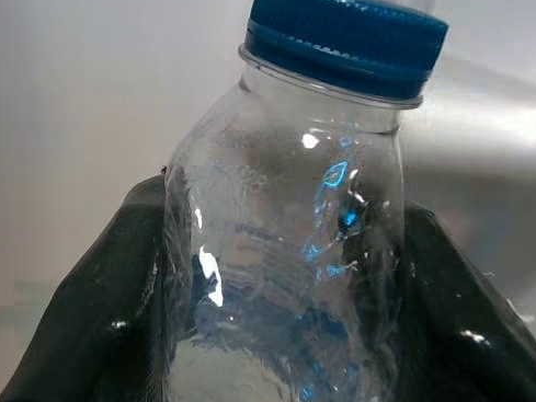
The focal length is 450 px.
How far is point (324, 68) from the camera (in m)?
0.07
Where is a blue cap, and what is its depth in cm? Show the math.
Position in the image: (345, 32)
Opposite edges: (250, 12), (434, 65)
Span in pixels = √((434 - 250)² + (65 - 12)²) = 191 px
Actual span ≈ 2.9 cm
Depth = focal length × actual span / span in pixels = 450 × 2.9 / 191 = 6.8 cm
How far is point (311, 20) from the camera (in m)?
0.07
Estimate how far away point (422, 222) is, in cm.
7.3
